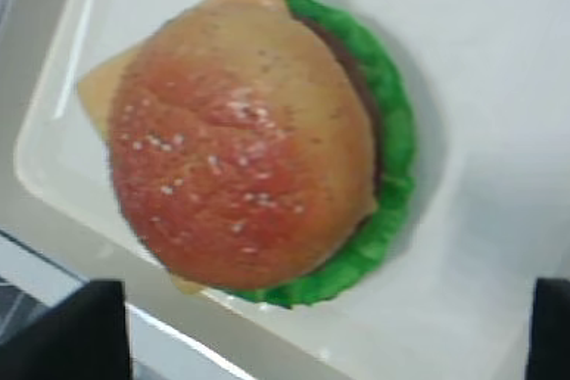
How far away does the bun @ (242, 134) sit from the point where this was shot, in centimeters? Estimated at 20.9 centimeters.
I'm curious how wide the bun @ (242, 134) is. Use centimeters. Probably around 8.6 centimeters.
